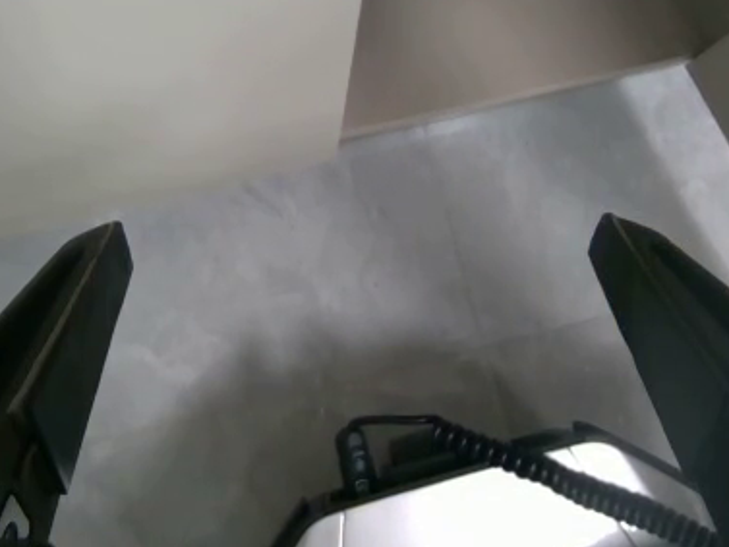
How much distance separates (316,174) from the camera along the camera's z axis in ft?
2.511

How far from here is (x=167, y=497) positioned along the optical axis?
2.299 feet

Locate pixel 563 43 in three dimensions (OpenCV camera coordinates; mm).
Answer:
(215, -250, 700)

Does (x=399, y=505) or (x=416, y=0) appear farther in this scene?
(x=416, y=0)

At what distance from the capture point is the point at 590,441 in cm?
51.5

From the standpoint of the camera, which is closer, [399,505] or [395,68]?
[399,505]

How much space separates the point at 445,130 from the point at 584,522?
1.569 ft

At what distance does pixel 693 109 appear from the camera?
83.1 centimetres

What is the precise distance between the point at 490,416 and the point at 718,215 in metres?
0.384

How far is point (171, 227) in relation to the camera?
73.3 centimetres

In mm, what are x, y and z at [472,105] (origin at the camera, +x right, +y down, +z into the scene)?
(114, -179, 680)

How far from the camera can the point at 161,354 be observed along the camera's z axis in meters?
0.715

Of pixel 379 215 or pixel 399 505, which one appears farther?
pixel 379 215

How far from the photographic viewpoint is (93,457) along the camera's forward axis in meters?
0.693

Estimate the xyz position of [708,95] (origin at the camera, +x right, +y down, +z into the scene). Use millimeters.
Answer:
(371, -192, 704)

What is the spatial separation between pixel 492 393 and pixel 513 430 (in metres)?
0.049

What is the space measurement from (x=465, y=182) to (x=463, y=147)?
4.4 centimetres

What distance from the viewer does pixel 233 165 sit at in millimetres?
604

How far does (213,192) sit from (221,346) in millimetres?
185

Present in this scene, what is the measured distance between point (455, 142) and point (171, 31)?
498 millimetres

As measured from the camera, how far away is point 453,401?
0.751 meters
